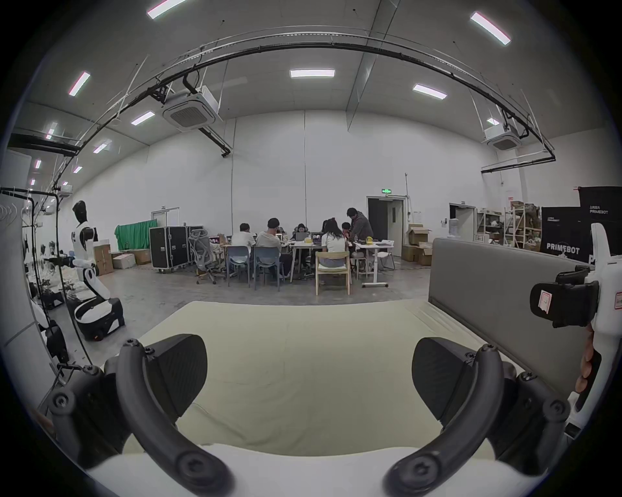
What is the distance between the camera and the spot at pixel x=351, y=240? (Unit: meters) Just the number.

3.96

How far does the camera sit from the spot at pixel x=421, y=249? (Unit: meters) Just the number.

4.92

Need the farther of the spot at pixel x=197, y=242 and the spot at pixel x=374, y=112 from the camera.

spot at pixel x=374, y=112

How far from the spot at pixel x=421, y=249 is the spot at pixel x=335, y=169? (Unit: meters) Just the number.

3.82

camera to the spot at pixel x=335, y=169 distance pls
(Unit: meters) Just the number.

5.84

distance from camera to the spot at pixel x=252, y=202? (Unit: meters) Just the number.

5.93

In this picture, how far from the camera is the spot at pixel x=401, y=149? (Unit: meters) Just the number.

5.76

